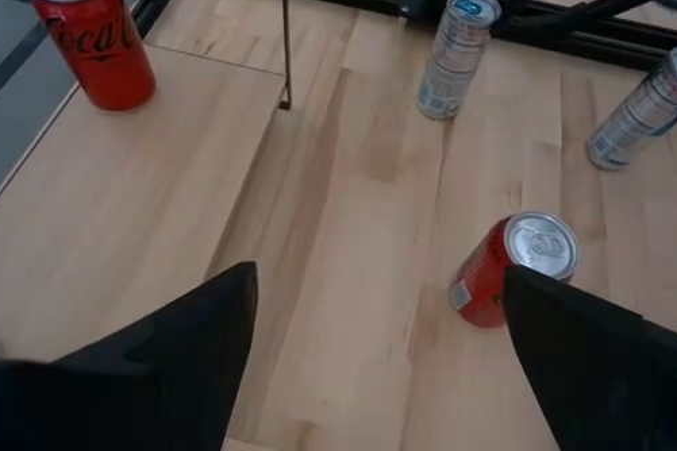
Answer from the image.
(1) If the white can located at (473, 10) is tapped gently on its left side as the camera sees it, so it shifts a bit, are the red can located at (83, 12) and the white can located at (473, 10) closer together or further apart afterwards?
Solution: further apart
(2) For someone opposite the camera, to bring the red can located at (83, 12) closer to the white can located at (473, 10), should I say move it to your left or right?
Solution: left
